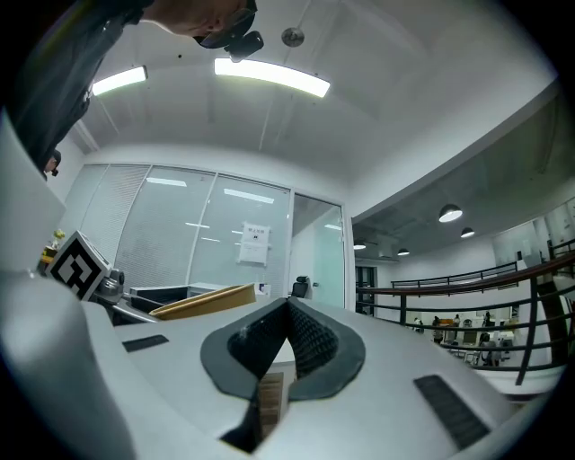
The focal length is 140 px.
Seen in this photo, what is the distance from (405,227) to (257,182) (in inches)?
208.07

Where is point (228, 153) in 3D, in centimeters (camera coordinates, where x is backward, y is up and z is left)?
(-183.0, 121.2, 93.1)

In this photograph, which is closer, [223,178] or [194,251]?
[194,251]

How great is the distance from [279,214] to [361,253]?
3843 mm

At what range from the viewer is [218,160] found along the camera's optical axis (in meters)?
1.744

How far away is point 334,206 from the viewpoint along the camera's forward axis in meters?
2.207

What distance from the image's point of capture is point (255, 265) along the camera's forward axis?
4.918 feet

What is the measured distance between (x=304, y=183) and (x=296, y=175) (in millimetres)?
187

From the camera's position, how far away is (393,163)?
1.423 m

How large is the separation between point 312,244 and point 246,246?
108.5cm

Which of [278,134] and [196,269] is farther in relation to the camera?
[278,134]

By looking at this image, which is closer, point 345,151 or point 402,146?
point 402,146

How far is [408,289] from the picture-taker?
112.5cm

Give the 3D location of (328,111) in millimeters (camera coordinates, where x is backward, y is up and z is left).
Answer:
(-1767, 1973, -645)

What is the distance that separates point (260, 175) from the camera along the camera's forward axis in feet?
6.156

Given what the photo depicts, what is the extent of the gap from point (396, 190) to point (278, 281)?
5.934 ft

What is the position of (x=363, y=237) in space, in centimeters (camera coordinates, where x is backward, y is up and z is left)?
(-423.4, -19.7, -248.8)

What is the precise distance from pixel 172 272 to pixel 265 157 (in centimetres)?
202.9

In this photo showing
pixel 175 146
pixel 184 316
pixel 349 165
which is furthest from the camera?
pixel 349 165

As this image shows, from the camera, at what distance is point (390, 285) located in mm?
4902

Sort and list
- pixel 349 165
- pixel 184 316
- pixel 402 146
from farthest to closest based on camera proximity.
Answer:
pixel 349 165, pixel 402 146, pixel 184 316

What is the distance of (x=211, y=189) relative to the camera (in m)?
1.588

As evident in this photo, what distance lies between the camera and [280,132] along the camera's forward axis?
6.030ft
